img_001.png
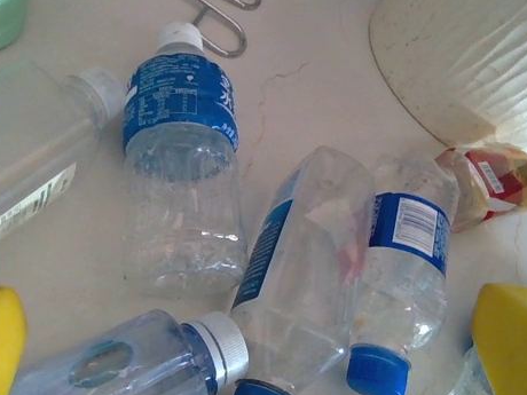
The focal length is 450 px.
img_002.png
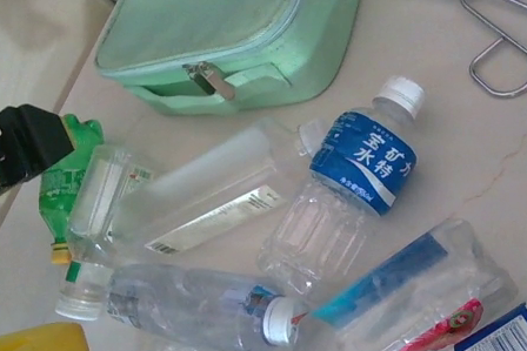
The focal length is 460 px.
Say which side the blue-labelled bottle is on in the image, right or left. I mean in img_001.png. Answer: left
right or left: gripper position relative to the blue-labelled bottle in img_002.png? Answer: left
